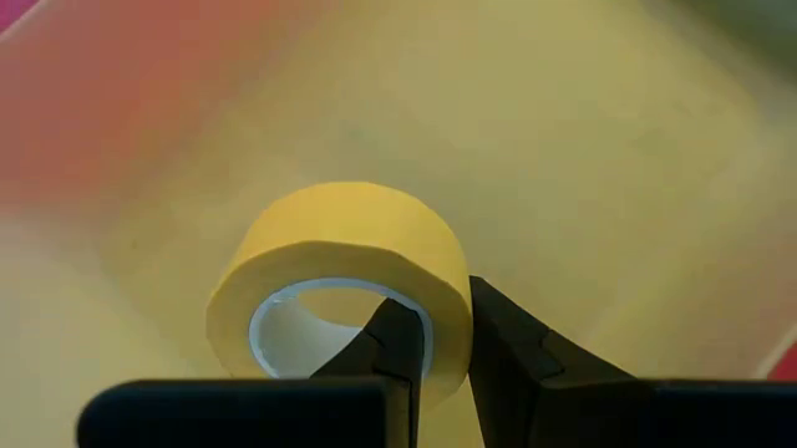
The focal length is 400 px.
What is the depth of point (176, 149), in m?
0.166
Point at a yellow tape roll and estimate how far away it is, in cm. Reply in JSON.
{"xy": [350, 234], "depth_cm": 7.9}
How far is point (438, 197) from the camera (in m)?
0.160
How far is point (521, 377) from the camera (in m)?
0.063
